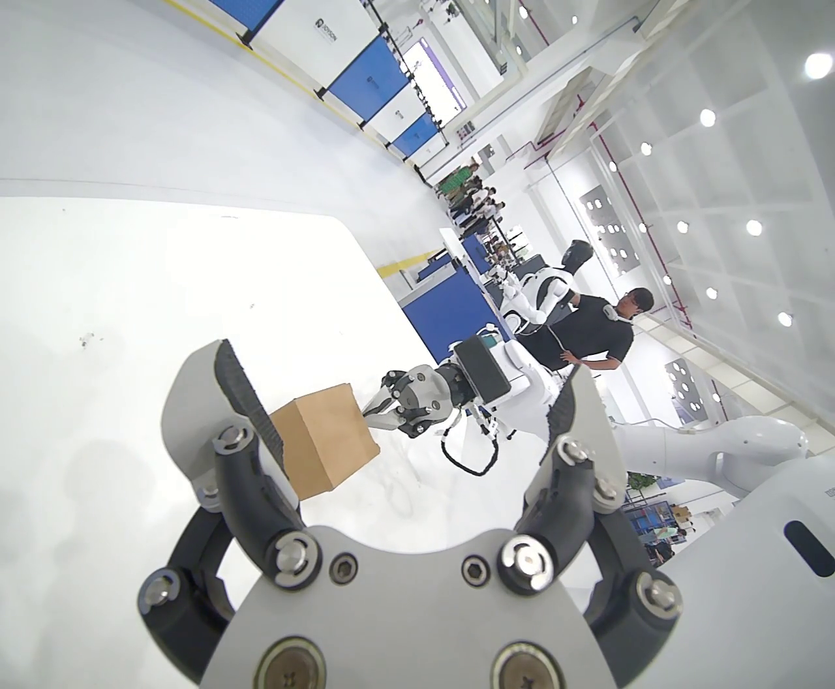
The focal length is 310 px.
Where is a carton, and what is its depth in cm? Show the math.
Position in the image: (326, 436)
Edges: (303, 396), (343, 482)
Size in the image = sqrt((343 - 303)^2 + (482 - 396)^2) = 95 px
Real size ≈ 8.3 cm
Depth = focal length * real size / size in the image = 310 * 8.3 / 95 = 27.1 cm
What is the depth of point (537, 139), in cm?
661.8
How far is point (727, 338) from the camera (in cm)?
571.4
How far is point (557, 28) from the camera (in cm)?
503.9
